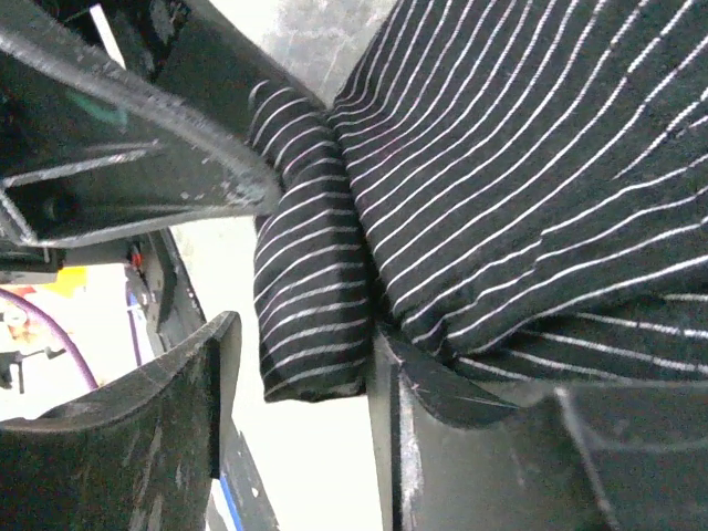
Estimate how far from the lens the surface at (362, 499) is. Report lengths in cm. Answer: 18 centimeters.
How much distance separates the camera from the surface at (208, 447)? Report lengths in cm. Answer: 11 centimeters.
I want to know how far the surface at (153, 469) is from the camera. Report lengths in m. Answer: 0.07 meters.
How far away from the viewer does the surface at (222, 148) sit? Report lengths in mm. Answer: 127 millimeters.
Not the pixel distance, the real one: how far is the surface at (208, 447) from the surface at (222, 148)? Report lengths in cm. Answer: 8 centimeters.
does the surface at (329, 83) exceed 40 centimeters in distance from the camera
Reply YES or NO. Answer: NO.
